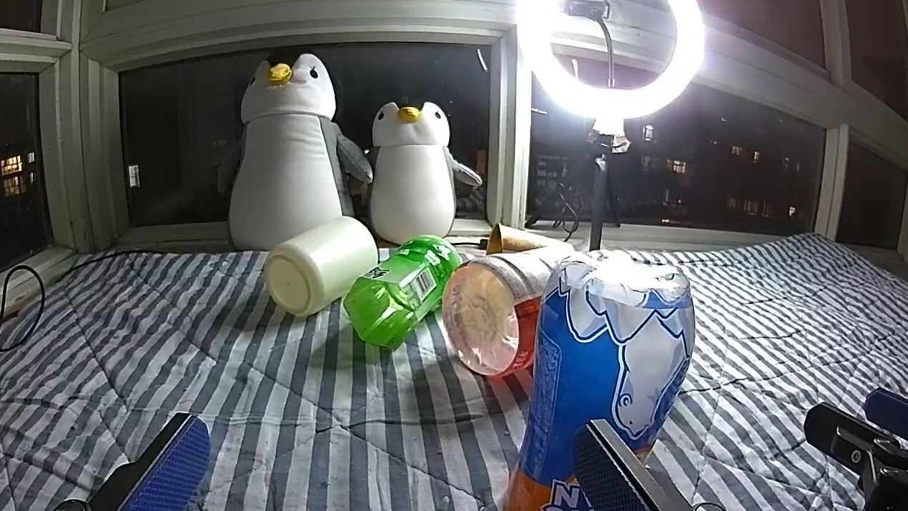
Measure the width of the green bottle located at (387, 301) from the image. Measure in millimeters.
Approx. 55 mm
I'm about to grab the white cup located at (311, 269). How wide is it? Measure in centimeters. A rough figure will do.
Approx. 7 cm
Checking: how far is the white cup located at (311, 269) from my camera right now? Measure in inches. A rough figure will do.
Approx. 15 in
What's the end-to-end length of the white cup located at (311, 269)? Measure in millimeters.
Approx. 116 mm
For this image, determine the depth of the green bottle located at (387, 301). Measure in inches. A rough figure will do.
Approx. 13 in
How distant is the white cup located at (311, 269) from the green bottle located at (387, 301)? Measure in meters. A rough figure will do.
Approx. 0.09 m
